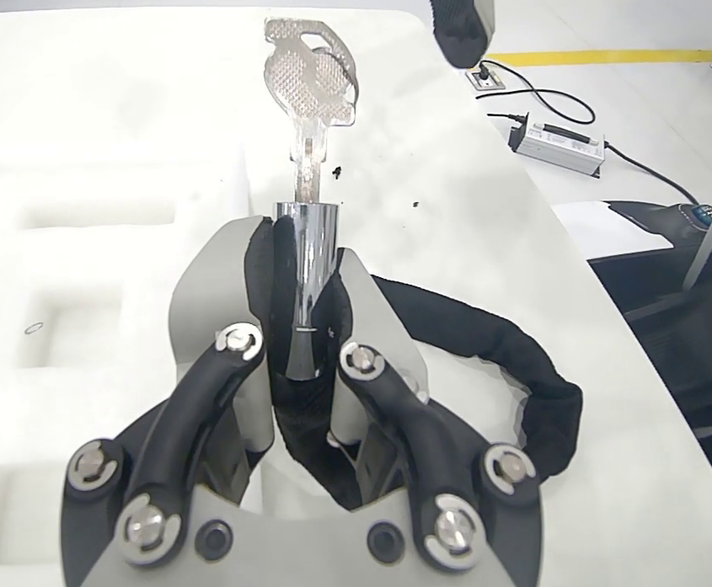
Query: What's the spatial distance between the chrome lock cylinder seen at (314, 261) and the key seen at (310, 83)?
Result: Around 0.051 m.
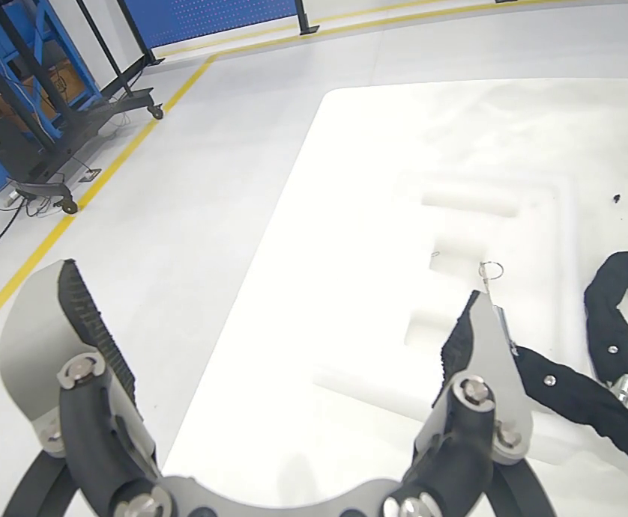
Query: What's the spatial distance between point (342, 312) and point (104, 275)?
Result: Around 1.384 m.
